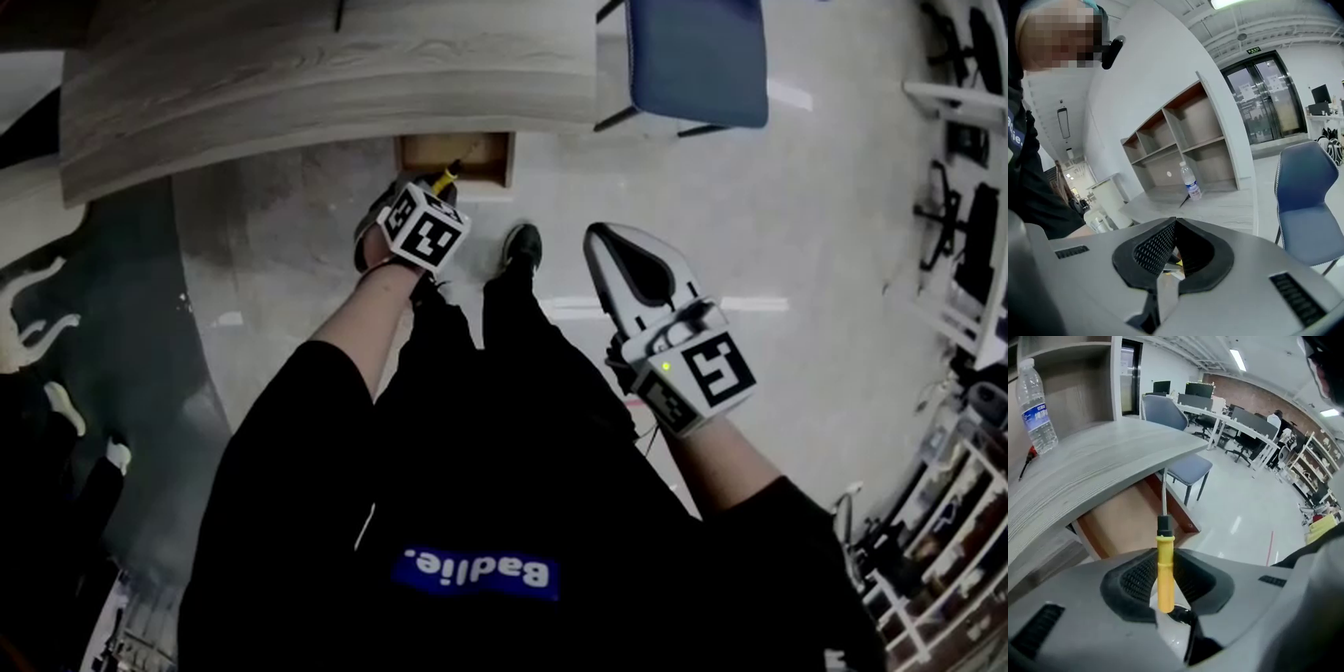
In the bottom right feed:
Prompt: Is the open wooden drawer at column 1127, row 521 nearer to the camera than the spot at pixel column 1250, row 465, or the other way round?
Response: open wooden drawer at column 1127, row 521

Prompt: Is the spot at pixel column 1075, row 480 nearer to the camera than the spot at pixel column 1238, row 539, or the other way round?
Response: spot at pixel column 1075, row 480

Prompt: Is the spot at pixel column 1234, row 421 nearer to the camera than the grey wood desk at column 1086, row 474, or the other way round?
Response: grey wood desk at column 1086, row 474

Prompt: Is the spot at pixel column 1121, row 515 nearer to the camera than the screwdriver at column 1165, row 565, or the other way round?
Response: screwdriver at column 1165, row 565

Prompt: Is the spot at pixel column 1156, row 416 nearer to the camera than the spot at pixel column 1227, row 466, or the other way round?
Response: spot at pixel column 1156, row 416

